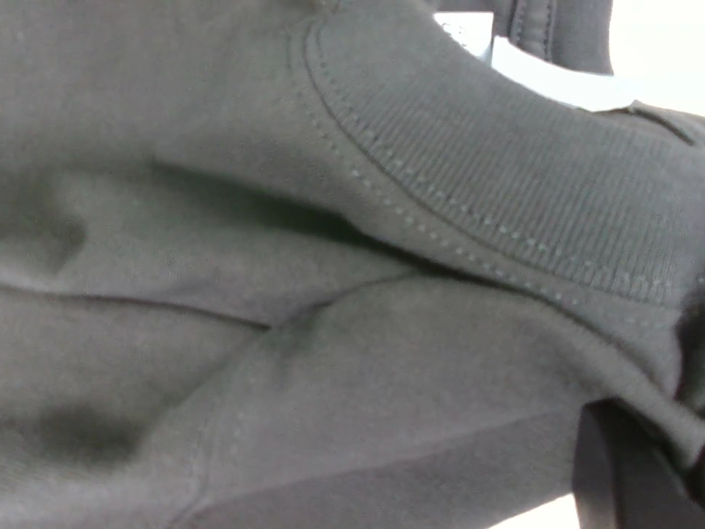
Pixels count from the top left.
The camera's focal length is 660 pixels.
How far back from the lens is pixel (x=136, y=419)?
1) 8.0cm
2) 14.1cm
2
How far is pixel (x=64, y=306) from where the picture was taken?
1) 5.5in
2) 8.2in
1
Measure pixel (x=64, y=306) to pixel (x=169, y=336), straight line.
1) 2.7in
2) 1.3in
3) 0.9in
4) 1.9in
3
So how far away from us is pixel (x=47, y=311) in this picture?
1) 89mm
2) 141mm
2
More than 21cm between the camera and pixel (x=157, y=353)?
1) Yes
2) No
2
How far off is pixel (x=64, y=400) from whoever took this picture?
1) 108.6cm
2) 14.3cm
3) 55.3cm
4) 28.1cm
2
